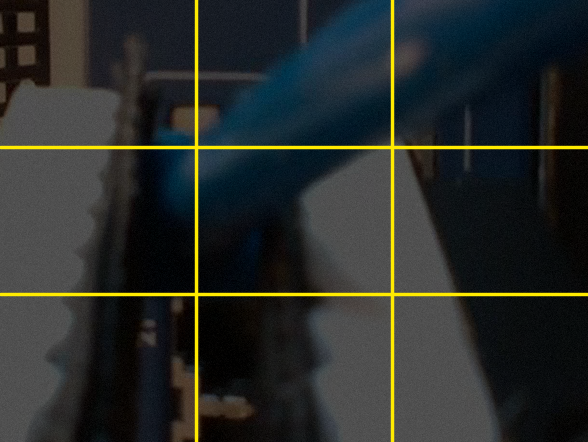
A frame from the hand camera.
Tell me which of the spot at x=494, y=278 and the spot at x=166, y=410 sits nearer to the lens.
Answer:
spot at x=494, y=278
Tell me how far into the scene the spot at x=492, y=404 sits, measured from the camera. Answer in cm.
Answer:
6.9
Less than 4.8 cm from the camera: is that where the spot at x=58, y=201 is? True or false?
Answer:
false
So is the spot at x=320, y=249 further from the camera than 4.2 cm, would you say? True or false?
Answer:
true
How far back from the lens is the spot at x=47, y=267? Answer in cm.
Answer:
7.9
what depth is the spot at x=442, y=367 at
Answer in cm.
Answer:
7.2
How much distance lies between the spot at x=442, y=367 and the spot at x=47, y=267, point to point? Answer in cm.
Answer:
2.7
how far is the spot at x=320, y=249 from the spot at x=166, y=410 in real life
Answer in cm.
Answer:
4.1
